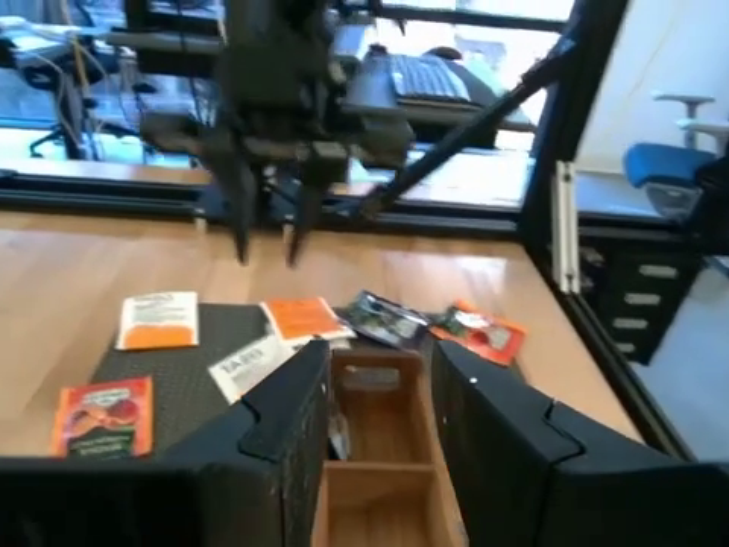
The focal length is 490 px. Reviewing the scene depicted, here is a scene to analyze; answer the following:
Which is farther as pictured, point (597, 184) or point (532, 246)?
point (597, 184)

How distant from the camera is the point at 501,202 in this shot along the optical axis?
70.0 cm

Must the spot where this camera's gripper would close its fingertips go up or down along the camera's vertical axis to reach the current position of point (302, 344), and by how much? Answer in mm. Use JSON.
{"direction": "down", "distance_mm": 42}

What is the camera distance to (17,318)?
426 millimetres

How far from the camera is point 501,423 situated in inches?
2.84

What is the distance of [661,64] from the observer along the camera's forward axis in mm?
2661

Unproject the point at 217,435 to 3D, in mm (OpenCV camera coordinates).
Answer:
(-19, 21, 63)

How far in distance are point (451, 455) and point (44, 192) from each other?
2.221 feet

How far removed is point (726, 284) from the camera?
2499 millimetres

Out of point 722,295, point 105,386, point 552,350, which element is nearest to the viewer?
point 105,386

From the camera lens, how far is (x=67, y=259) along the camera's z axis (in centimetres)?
51.3

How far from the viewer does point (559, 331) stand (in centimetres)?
50.6

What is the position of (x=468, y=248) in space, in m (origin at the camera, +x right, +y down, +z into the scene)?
(0.131, -0.031, 0.633)

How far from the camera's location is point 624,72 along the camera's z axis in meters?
2.719

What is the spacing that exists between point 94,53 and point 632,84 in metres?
2.664

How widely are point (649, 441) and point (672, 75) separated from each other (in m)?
2.917

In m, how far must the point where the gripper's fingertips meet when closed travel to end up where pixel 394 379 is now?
0.257

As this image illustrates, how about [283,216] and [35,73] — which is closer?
[283,216]

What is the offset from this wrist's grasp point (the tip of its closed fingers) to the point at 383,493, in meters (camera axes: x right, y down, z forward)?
(0.007, 0.114, 0.189)

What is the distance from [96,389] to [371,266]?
313 millimetres

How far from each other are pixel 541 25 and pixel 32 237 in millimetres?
3119

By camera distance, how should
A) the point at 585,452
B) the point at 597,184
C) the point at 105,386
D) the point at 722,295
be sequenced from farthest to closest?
the point at 597,184, the point at 722,295, the point at 105,386, the point at 585,452

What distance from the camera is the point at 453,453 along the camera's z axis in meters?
0.092

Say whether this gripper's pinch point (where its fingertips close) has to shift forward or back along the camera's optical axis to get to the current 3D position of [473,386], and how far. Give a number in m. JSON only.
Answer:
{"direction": "back", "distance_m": 0.027}

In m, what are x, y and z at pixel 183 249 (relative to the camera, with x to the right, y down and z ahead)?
(-0.209, -0.027, 0.554)

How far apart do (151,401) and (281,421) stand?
1.115 ft

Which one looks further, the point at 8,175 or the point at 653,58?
the point at 653,58
